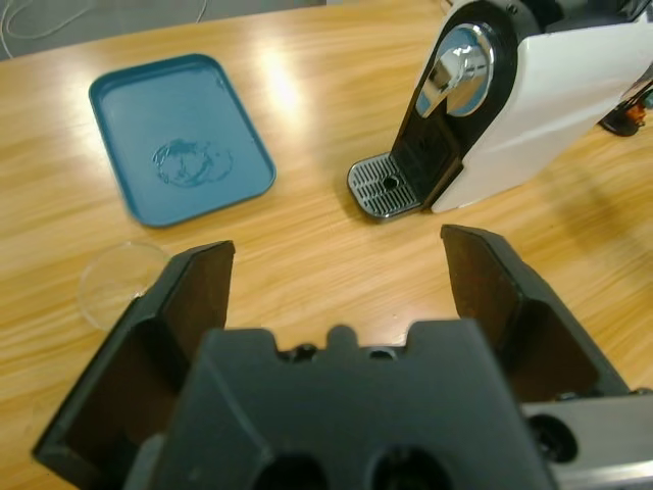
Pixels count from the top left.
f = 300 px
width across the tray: 0.172 m
